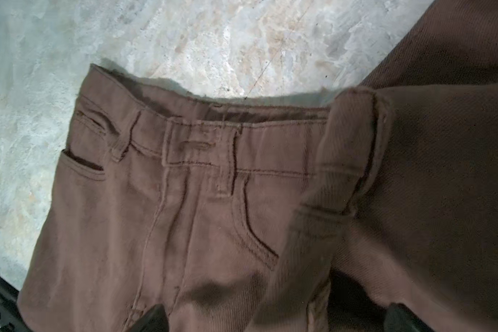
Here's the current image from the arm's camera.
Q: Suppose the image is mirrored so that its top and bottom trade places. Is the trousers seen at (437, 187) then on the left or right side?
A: Right
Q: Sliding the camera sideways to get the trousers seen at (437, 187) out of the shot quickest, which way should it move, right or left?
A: Left
